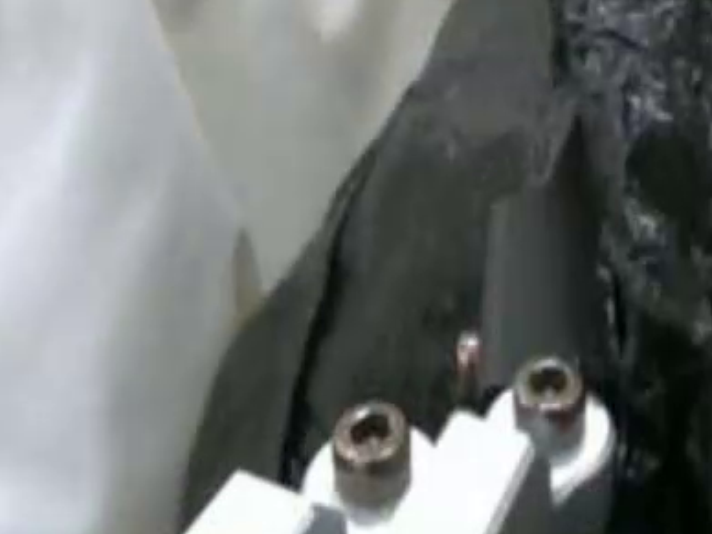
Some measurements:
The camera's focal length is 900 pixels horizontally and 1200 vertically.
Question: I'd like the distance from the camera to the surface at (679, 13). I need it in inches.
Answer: 4.0 in

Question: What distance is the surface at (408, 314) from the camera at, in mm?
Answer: 117 mm

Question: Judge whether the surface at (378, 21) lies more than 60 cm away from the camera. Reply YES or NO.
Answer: NO

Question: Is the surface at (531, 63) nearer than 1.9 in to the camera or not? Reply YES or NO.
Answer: NO

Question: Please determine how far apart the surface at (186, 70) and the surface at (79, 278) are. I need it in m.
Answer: 0.039 m

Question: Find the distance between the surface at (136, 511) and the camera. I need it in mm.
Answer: 201 mm

